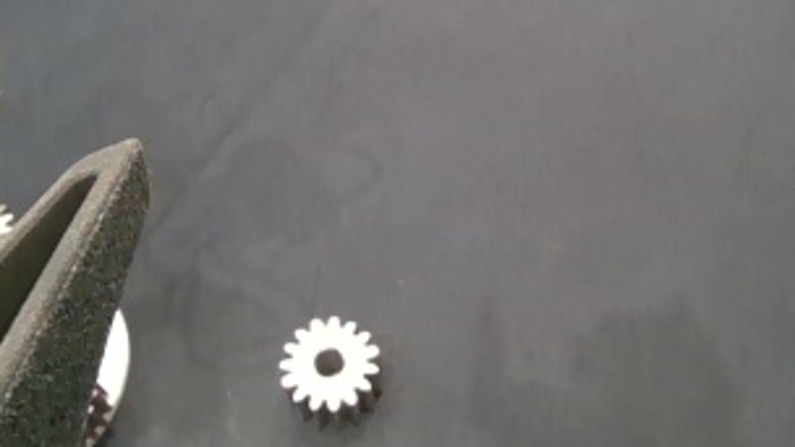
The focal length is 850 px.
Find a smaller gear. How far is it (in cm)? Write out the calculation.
Position in the image: (330, 372)
Opposite edges: (282, 377), (378, 365)
Size in the image = √((378 - 282)² + (377 - 365)²) = 97 px
True size ≈ 5.0 cm
Distance = focal length · true size / size in the image = 850 · 5.0 / 97 = 43.8 cm
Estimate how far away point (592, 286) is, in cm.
48.5
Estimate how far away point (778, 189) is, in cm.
51.4
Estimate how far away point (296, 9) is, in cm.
61.5
